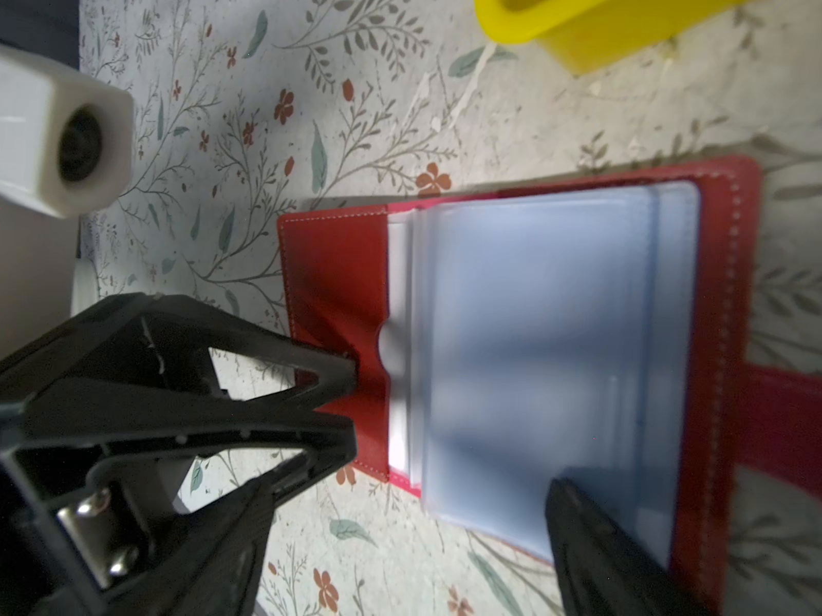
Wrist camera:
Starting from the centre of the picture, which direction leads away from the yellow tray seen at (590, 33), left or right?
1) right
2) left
2) left
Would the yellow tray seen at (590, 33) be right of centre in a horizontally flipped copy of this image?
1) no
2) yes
1) no
